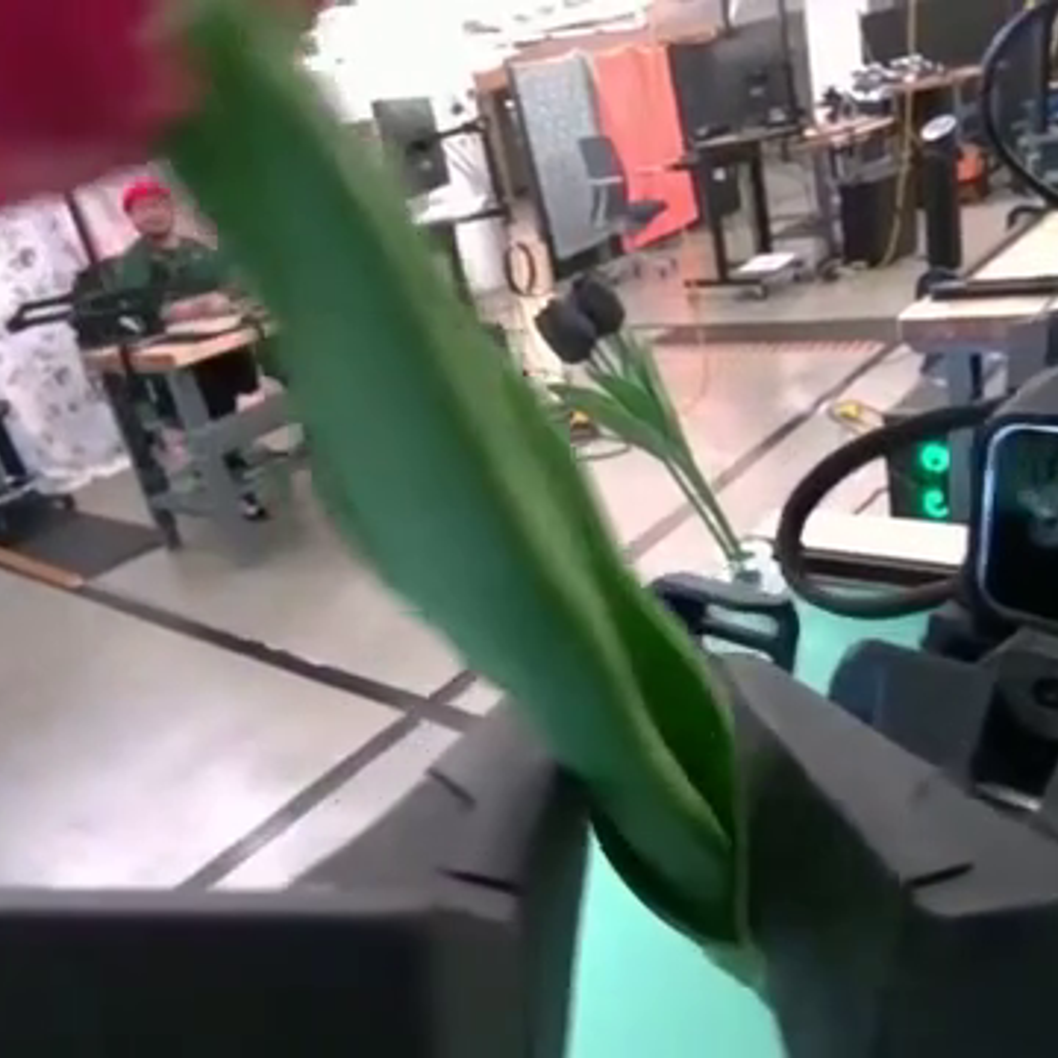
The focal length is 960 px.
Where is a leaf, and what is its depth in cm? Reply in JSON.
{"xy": [474, 527], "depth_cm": 7.0}
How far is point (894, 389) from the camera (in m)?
3.927
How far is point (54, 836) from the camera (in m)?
2.233
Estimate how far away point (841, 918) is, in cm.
6.8
